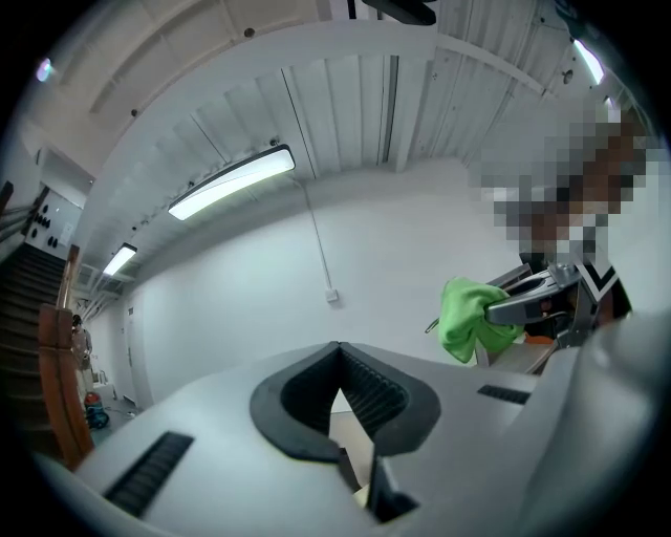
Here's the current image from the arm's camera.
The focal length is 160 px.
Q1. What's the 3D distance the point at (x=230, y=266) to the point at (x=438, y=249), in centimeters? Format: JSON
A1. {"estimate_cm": 189.2}

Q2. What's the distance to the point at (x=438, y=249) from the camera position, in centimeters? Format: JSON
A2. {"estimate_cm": 117.7}

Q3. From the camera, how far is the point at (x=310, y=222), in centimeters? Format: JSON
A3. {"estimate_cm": 138.4}

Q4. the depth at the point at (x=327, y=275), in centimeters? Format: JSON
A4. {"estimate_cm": 122.5}

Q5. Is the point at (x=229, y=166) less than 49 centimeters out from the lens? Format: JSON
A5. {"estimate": false}

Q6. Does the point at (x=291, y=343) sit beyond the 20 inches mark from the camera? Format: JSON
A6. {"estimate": true}

